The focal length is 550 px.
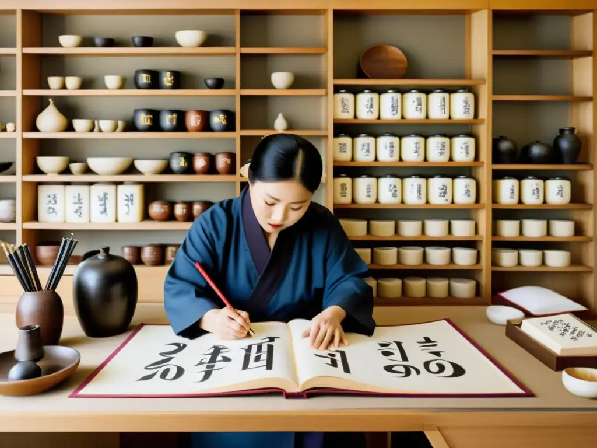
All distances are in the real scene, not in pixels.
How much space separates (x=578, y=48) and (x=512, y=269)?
1.58 m

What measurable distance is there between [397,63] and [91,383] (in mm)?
3084

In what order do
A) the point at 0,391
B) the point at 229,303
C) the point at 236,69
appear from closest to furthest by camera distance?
the point at 0,391 < the point at 229,303 < the point at 236,69

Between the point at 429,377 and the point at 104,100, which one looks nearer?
the point at 429,377

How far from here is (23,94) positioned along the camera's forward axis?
354 centimetres

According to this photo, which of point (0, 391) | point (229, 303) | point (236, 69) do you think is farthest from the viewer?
point (236, 69)

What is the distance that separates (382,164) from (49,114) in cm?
219

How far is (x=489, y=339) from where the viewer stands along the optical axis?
1656mm

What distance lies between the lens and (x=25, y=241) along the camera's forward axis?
3.64m

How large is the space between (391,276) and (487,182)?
0.92m

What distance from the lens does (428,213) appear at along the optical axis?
3965 mm

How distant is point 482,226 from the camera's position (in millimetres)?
3623

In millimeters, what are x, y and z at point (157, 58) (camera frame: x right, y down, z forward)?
(-974, -1143, 3801)

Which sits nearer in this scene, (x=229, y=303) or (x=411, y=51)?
(x=229, y=303)

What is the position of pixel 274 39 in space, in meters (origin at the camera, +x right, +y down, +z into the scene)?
(-0.17, -1.28, 3.82)

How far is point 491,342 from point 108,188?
2.77m

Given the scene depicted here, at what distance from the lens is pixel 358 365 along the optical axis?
54.4 inches

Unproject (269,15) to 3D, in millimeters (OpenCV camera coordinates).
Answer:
(-199, -1434, 3795)

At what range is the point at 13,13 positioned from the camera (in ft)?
12.0

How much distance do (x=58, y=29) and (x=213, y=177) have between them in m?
1.53

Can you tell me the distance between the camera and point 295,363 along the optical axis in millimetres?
1387

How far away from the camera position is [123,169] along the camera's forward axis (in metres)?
3.69

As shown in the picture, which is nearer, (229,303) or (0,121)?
(229,303)
